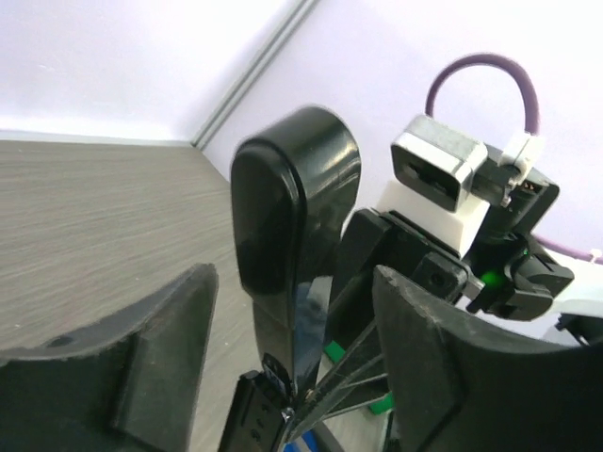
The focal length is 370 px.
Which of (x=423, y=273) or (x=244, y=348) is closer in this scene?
(x=423, y=273)

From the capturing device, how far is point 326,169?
98 millimetres

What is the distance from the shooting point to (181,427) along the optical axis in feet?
0.342

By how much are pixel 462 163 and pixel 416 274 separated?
0.200ft

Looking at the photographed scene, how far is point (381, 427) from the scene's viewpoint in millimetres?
635

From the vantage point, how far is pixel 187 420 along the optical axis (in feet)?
0.367

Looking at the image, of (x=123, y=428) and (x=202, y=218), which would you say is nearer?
(x=123, y=428)

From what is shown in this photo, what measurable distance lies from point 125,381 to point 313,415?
140 millimetres

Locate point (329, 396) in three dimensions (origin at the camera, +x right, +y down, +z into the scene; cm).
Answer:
(1.4, 8.7, 18.9)

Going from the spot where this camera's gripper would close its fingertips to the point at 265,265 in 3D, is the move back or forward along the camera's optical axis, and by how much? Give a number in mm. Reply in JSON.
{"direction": "back", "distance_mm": 33}

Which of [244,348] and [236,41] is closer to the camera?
[244,348]

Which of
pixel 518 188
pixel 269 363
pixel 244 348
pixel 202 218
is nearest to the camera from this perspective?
pixel 269 363

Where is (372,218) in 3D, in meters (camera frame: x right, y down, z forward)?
(0.040, -0.005, 0.213)

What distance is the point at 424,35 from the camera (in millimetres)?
758

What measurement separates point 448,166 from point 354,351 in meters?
0.105

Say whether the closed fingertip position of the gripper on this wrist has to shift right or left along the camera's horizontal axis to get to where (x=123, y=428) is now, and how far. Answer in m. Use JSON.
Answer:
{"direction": "left", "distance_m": 0.031}

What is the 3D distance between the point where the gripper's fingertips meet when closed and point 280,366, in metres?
0.045

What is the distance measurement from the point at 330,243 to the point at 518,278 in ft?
0.752

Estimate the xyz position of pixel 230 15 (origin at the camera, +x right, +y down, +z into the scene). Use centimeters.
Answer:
(-13.8, -40.7, 70.2)

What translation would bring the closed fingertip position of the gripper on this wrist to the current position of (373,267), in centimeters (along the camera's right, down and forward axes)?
(4.5, 0.5, 7.0)

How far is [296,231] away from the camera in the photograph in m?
0.102

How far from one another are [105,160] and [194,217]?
0.587ft

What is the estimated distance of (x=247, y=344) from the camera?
556 millimetres

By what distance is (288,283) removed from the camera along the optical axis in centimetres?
11.5

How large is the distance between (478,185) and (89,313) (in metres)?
0.418

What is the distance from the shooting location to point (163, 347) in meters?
0.090

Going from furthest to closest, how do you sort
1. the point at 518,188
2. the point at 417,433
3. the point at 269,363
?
1. the point at 518,188
2. the point at 269,363
3. the point at 417,433
